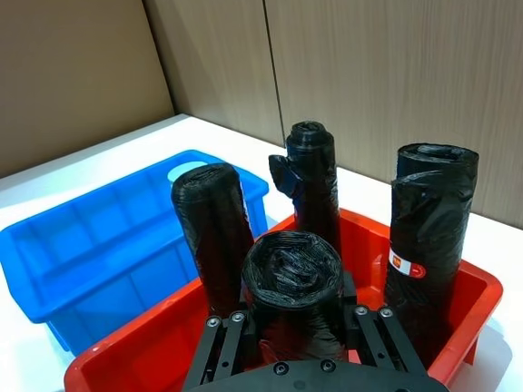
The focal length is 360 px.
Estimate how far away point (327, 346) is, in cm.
13.7
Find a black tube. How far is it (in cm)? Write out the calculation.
Position in the image: (206, 192)
Opposite edges: (189, 248), (250, 231)
Size in pixels = √((250 - 189)² + (248 - 231)²) = 63 px
Actual size ≈ 4.0 cm
Distance = focal length × actual size / size in pixels = 360 × 4.0 / 63 = 22.9 cm
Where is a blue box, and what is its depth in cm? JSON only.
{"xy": [89, 262], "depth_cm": 41.6}
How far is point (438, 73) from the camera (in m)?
0.377
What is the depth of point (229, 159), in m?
0.620
